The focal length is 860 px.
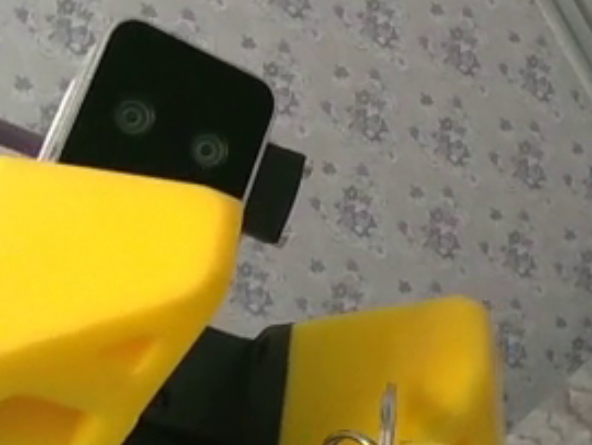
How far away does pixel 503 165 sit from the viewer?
2.605 ft

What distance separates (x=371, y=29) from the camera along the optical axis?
29.63 inches

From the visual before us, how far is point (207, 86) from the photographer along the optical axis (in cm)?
17.2

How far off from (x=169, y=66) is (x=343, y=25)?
59.6cm

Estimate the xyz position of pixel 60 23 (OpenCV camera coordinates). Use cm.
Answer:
(-18.2, -15.6, 67.6)

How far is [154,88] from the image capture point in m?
0.168

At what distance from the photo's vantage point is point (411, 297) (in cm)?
77.2

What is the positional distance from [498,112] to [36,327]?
0.736 m

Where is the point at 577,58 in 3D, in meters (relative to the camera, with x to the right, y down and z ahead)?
(0.275, -0.160, 0.805)

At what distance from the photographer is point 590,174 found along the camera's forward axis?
820mm

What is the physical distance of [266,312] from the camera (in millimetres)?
731

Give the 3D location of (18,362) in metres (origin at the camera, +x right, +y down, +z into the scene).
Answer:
(-0.030, 0.015, 0.097)

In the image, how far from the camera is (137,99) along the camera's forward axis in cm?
16.7

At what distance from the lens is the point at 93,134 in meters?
0.165
